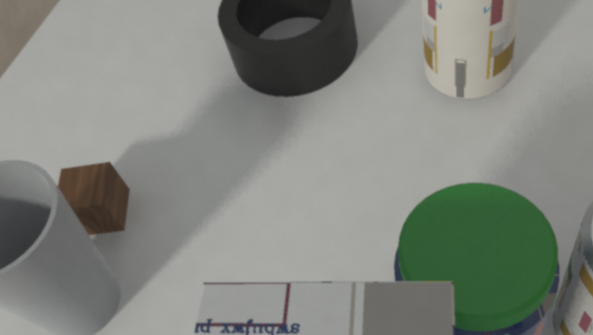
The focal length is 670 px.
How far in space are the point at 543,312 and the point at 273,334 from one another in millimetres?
126

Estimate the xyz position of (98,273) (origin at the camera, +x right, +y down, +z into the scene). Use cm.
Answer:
(-12.4, 6.7, 42.3)

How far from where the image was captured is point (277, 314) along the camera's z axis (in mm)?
235

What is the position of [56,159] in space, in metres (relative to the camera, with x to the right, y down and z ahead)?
(-0.191, -0.006, 0.545)

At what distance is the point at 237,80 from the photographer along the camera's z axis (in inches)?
22.00

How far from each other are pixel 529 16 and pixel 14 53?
631 millimetres

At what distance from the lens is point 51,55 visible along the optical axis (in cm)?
62.0

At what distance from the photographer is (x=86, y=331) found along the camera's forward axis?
43.9 cm

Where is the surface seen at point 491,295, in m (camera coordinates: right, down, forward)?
(0.081, 0.053, 0.272)

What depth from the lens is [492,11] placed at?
1.406ft

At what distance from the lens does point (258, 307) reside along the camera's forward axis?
0.783 ft

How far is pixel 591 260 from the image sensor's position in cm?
29.8

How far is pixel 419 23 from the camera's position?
558mm

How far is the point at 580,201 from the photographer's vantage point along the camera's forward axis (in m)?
0.434
